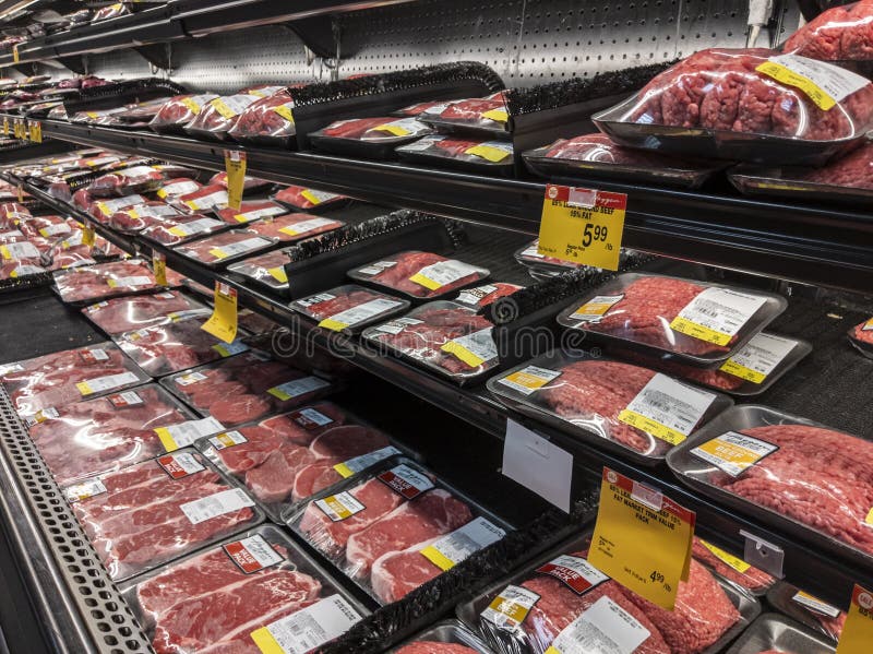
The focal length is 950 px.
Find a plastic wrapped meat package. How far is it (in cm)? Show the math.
Position in the image: (608, 403)
Endpoints: (488, 381), (724, 409)
Apparent span = sqrt((724 - 488)^2 + (409 - 381)^2) = 238 px
True span: about 22.1 cm
Distance = focal length * true span / apparent span = 950 * 22.1 / 238 = 88.2 cm
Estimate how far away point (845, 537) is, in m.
0.695
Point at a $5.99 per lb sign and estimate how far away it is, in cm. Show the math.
Position in the image: (583, 225)
Endpoints: (542, 212), (621, 238)
Apparent span = sqrt((621 - 542)^2 + (238 - 212)^2) = 83 px
True span: about 7.0 cm
Distance = focal length * true span / apparent span = 950 * 7.0 / 83 = 80.1 cm
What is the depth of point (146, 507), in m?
1.271
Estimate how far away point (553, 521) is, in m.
1.064
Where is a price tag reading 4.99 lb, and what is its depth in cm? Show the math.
Position in the image: (642, 539)
Endpoints: (607, 468), (672, 608)
Apparent span = sqrt((672 - 607)^2 + (608 - 468)^2) = 154 px
True span: about 13.3 cm
Distance = focal length * true span / apparent span = 950 * 13.3 / 154 = 82.0 cm
